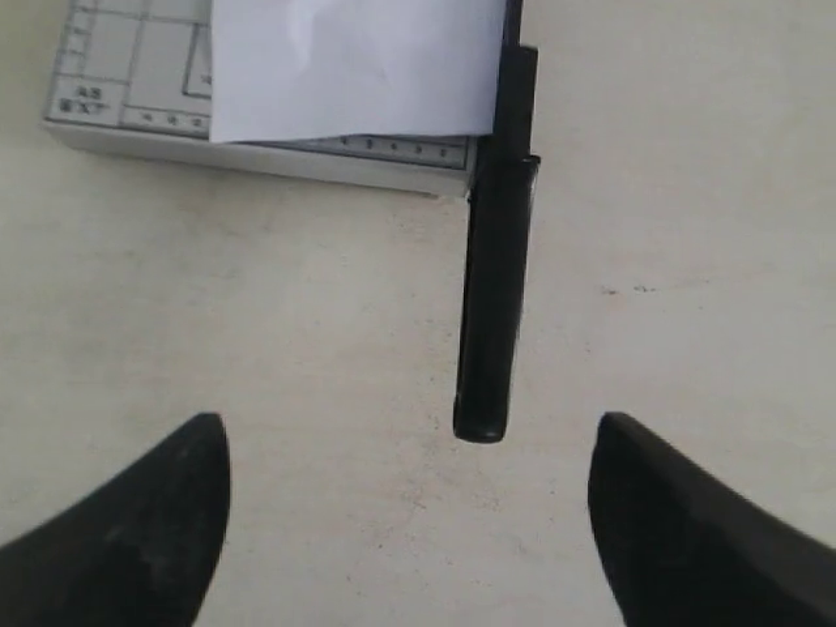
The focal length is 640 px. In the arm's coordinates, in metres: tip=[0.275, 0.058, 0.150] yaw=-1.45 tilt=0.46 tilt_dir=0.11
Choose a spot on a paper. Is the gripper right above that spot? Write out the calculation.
Paper: at (303, 68)
Going straight down, the gripper lands at: (403, 397)
Gap right in the image ≈ -0.044 m
Gap up in the image ≈ 0.135 m
Image right, in the arm's axes = (cos(yaw), sin(yaw)) = (cos(-1.45), sin(-1.45)) = (0.121, -0.993)
Image up, in the arm's axes = (-sin(yaw), cos(yaw)) = (0.993, 0.121)
Move = gap right * image right + gap up * image up = -0.044 * (0.121, -0.993) + 0.135 * (0.993, 0.121) = (0.129, 0.060) m
Target = tip + move = (0.275, 0.058) + (0.129, 0.060) = (0.404, 0.118) m
Distance to move = sqrt(0.129^2 + 0.060^2) = 0.142 m
Lined up (within 0.02 m)? 0.142 >= 0.02, so no
